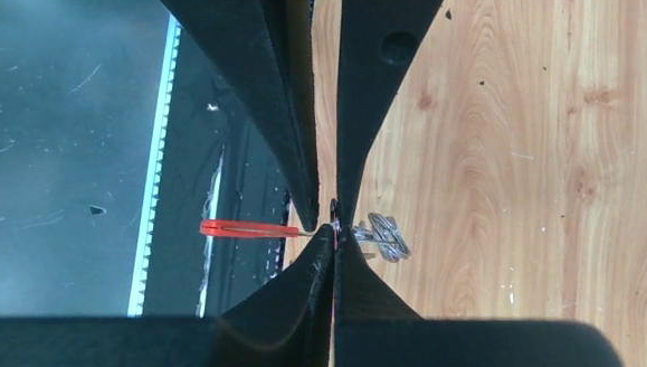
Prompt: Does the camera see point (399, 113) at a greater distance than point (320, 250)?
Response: yes

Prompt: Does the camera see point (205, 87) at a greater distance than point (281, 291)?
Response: yes

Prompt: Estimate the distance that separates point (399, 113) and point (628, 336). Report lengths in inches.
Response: about 11.6 inches

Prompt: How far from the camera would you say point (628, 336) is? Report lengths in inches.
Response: about 16.7 inches

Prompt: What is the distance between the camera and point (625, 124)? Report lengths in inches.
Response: about 17.2 inches

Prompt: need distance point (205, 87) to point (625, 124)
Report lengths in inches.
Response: about 15.8 inches

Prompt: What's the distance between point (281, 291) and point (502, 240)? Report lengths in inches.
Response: about 15.2 inches

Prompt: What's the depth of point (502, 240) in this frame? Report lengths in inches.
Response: about 17.2 inches

